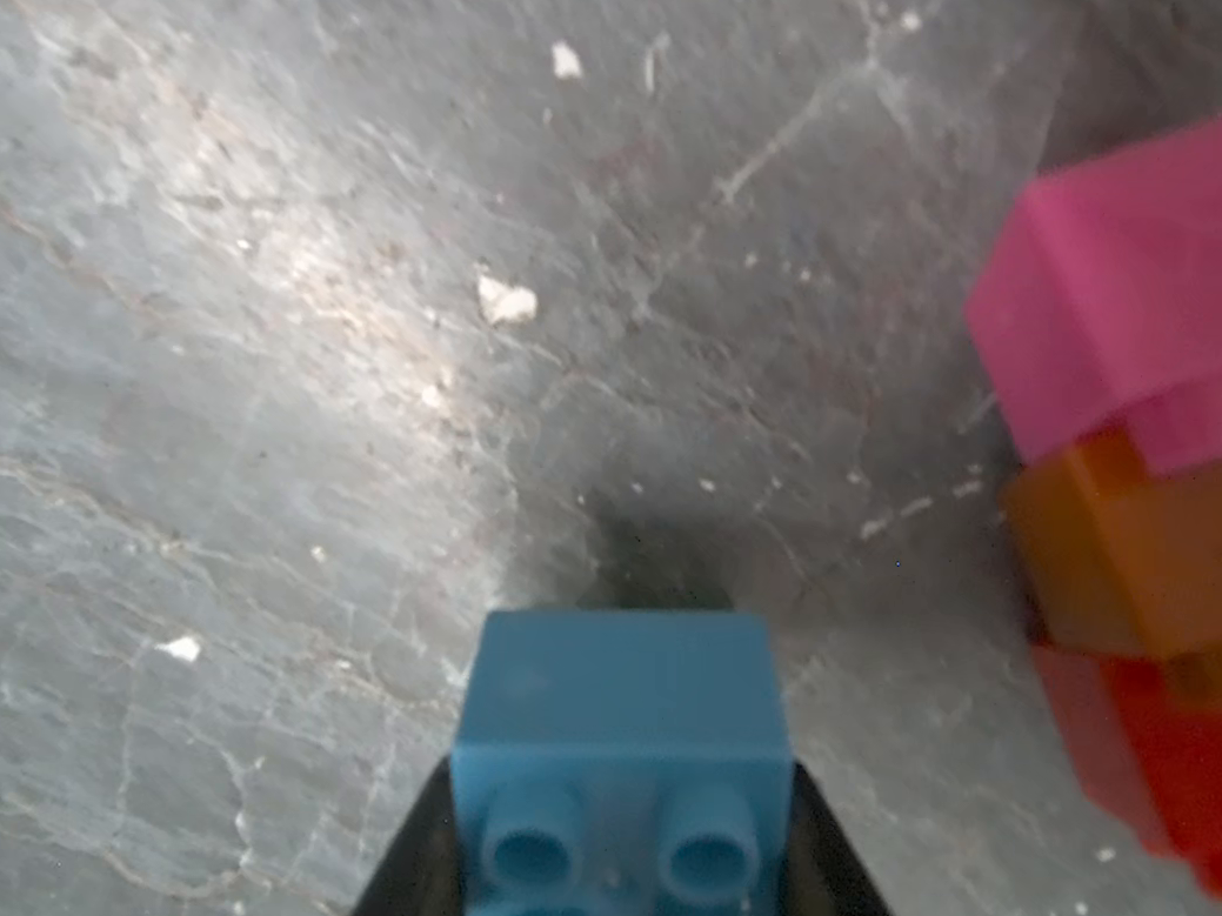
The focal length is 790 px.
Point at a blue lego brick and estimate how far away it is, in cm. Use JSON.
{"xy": [625, 755], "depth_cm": 7.3}
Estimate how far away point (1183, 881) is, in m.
0.130
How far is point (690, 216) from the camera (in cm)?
9.5
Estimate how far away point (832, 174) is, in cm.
9.3
